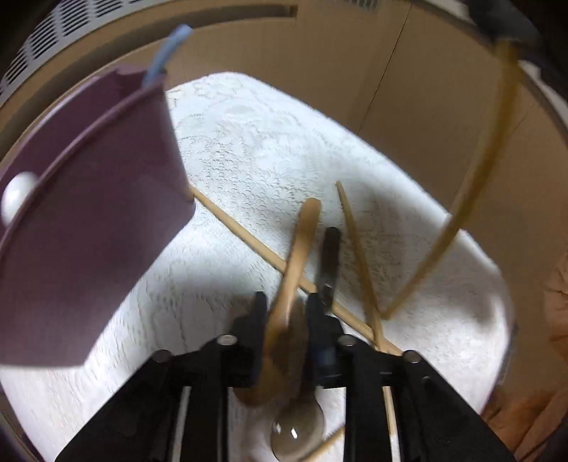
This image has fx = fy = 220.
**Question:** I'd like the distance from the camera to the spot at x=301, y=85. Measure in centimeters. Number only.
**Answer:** 40.2

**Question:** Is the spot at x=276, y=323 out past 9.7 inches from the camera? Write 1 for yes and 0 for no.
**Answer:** 0

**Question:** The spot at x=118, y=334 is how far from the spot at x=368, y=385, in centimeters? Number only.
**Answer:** 15.6

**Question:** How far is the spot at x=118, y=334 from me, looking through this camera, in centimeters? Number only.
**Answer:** 11.1

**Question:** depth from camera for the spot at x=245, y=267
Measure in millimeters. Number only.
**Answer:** 144

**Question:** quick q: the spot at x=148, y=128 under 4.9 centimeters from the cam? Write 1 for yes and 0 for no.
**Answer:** 0

